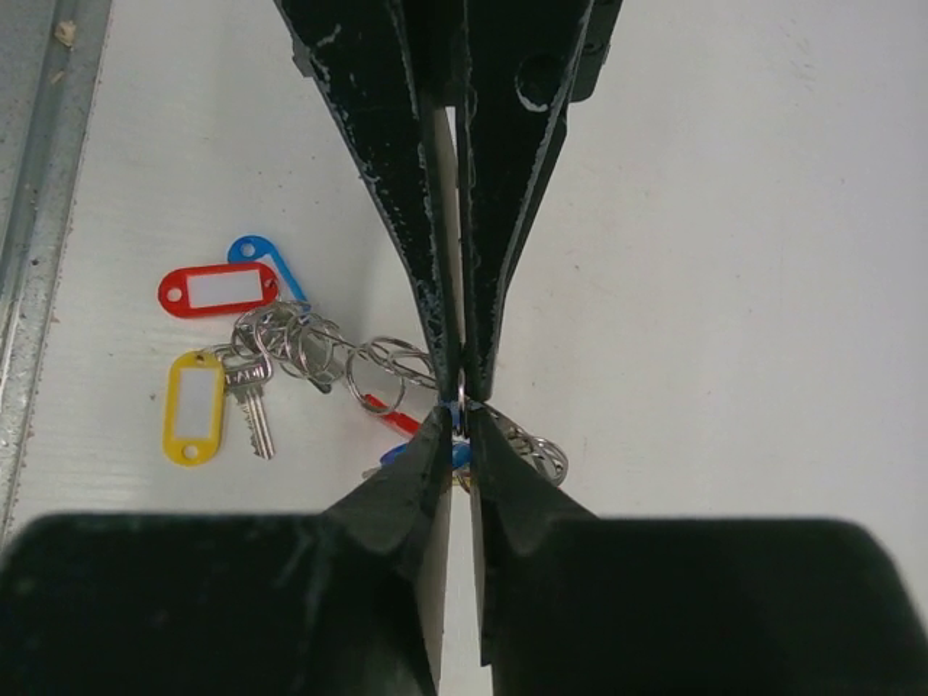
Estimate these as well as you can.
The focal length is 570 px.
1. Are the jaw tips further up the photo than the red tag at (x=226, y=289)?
no
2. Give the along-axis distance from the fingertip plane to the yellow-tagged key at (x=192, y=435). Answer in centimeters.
about 4 centimeters
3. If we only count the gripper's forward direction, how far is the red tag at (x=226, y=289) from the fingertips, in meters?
about 0.10 meters
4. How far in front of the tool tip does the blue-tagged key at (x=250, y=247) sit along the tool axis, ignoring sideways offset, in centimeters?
about 12 centimeters
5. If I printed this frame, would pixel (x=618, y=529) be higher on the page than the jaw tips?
no
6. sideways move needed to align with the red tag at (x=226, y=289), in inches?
left 4 inches
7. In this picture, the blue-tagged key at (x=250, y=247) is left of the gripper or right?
left
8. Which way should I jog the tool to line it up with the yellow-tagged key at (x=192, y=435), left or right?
left
